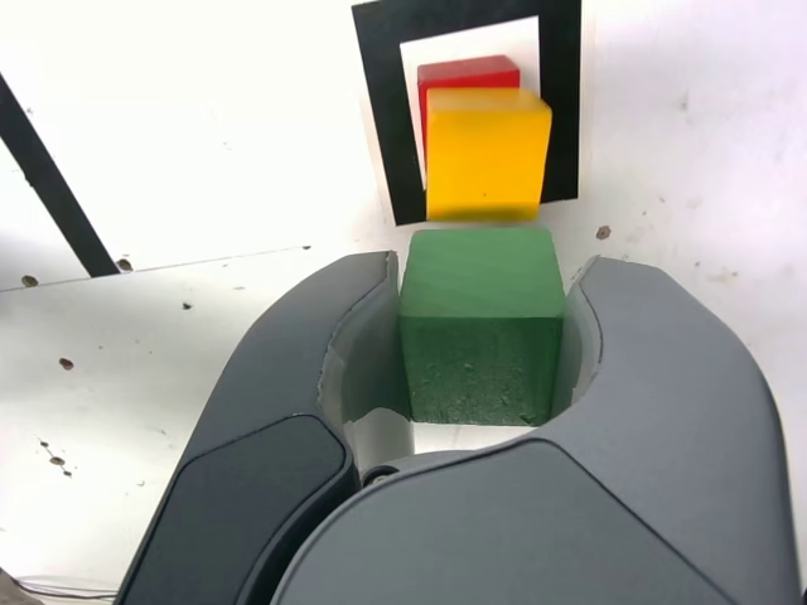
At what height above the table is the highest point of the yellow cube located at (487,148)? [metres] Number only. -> 0.083
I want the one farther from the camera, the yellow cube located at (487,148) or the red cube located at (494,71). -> red cube
